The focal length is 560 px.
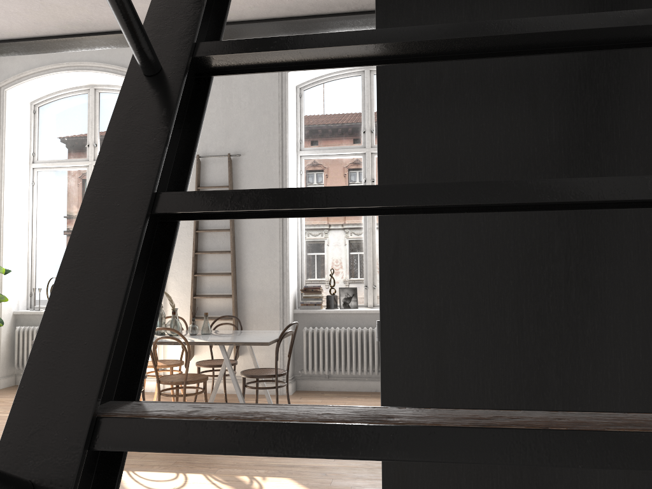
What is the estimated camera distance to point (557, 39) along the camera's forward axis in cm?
70

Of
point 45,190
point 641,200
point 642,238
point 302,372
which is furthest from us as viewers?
point 45,190

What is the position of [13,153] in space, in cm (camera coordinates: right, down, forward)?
(-402, -124, 728)

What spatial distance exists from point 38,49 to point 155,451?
9.41 feet

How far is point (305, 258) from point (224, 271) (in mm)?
1019

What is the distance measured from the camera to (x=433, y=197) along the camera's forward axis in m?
0.56

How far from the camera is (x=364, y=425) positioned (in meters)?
0.46

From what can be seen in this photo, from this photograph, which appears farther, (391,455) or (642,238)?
(642,238)

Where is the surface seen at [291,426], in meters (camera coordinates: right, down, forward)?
(-0.03, 0.15, 0.47)

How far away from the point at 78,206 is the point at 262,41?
24.6 feet

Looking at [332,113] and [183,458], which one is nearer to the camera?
[183,458]

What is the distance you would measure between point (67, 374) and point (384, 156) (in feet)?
2.71

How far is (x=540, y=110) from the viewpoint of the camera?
115 centimetres

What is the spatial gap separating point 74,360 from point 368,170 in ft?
21.3

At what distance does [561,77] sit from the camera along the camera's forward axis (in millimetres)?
1144

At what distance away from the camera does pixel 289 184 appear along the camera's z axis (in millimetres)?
6580

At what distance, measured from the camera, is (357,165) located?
696 cm

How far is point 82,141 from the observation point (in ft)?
24.7

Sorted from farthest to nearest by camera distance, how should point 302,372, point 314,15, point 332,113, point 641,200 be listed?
1. point 332,113
2. point 302,372
3. point 314,15
4. point 641,200

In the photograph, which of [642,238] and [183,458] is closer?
[642,238]

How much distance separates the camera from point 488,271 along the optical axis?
1.14m

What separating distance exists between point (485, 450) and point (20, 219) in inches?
318

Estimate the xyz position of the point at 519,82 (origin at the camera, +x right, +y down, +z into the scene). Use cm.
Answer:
(40, -34, 116)
